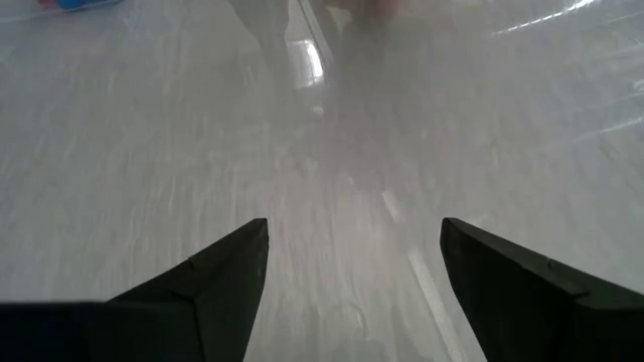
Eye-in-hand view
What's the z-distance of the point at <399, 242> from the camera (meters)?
That's 0.191 m.
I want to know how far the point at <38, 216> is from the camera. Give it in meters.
Roughly 0.220 m from the viewpoint.
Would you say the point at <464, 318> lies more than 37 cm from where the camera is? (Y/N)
N
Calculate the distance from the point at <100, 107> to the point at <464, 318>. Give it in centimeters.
They're about 30.6 cm apart.
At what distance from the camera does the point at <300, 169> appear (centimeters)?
The point at <300, 169> sits about 22.2 cm away.
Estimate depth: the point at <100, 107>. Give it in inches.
Close to 10.6 in.
